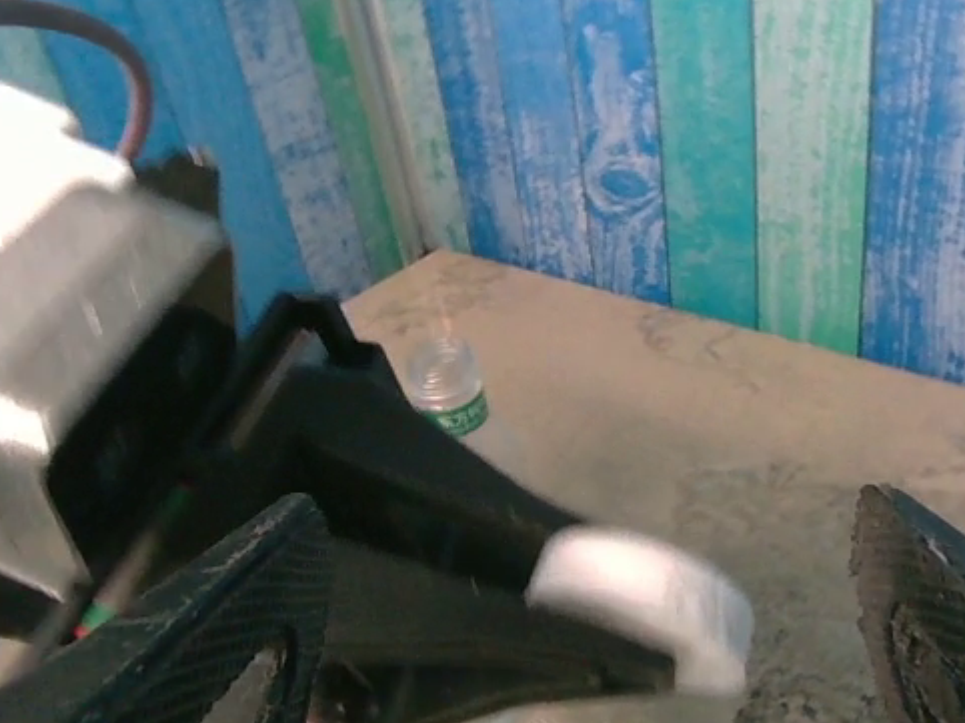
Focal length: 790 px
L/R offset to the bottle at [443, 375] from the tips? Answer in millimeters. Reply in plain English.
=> In the left-right direction, the bottle at [443, 375] is displaced from the claw by 79 millimeters to the left.
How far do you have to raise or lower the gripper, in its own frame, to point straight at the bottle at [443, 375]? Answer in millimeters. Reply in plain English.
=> The TCP, moving up or down in gripper coordinates to center on the bottle at [443, 375], needs to go 179 millimeters down.
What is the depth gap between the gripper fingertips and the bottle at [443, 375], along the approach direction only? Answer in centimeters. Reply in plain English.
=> Counting only the direction the gripper points, the bottle at [443, 375] is ahead of the jaw tips by 28.2 centimeters.
